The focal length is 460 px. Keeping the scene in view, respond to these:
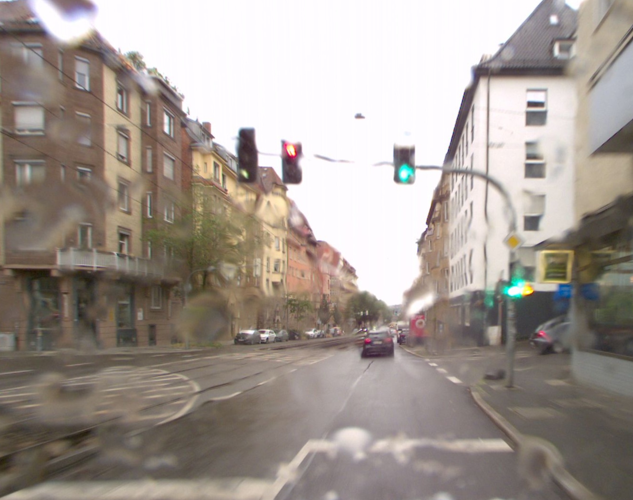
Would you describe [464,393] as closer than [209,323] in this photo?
Yes

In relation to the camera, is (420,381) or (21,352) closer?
(420,381)

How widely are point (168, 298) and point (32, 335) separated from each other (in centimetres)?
1041

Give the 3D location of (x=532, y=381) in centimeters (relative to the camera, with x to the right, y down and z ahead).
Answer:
(560, 330, 1088)

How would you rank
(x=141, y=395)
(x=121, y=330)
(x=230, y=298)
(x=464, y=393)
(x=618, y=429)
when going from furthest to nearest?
(x=230, y=298)
(x=121, y=330)
(x=141, y=395)
(x=464, y=393)
(x=618, y=429)

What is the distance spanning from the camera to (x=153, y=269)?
34.6 m

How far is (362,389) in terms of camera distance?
11209 millimetres

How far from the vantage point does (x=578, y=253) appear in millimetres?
10045

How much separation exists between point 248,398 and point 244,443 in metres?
4.02

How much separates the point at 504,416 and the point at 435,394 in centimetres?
333

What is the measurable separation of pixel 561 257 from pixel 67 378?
15.0 metres

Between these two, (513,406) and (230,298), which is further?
(230,298)

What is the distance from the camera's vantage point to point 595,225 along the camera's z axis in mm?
8429

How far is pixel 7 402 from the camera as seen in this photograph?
10.2 metres

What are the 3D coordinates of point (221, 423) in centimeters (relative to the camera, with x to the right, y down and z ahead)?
(-154, 285, 761)

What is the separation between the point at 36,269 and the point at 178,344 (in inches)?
365

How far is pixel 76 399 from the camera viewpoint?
10.3m

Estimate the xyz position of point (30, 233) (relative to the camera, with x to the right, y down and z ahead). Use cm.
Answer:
(-1603, -55, 3008)

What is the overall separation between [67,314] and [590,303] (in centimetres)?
2899

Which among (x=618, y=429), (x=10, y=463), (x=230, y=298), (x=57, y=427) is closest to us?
(x=618, y=429)

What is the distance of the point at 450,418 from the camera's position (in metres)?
7.45

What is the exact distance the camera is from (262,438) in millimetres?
6466

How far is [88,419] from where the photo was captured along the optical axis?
8.05 metres
